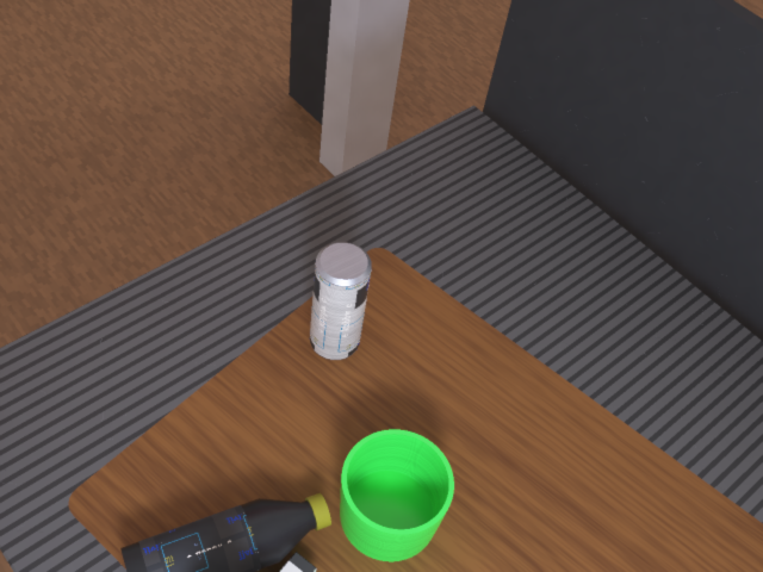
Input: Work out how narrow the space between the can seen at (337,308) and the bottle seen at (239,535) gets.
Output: 16.1 cm
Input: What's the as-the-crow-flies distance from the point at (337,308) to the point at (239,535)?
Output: 22.9 cm
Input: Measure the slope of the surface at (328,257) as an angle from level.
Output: 1°
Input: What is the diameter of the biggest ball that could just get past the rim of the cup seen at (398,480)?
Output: 8.9 cm
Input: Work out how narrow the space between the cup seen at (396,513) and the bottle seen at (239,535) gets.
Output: 1.2 cm
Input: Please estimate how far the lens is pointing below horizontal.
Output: 52°
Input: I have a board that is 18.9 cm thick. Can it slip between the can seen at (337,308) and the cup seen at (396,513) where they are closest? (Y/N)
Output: N
